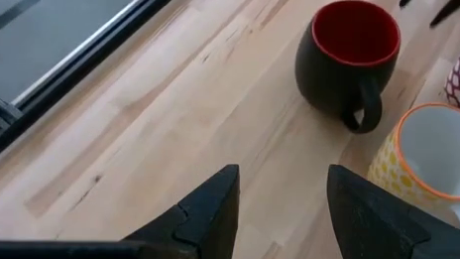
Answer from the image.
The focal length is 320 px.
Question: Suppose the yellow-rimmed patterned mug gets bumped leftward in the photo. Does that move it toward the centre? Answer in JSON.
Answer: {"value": "yes"}

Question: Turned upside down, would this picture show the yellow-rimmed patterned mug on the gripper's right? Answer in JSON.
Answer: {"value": "no"}

